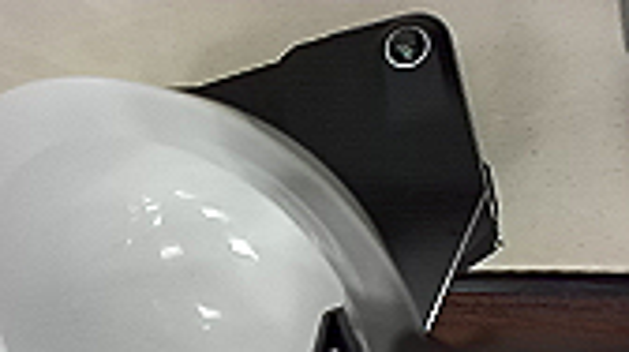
The depth of the spot at pixel <301, 301> is 16.9 cm.
How much farther the spot at pixel <428, 282> is than the spot at pixel <121, 252> from the camera: 18.6 cm.
distance from the spot at pixel <129, 151> to the spot at pixel <342, 327> is roughly 12.2 cm
The spot at pixel <129, 151> sits deeper in the scene than the spot at pixel <342, 327>, by 3.0 cm.
The camera sees the spot at pixel <132, 286> at a depth of 17.2 cm.
In this image, the depth of the spot at pixel <316, 290> is roughly 16.5 cm.
Between the spot at pixel <132, 286> and the spot at pixel <428, 282>, the distance is 28.8 cm.
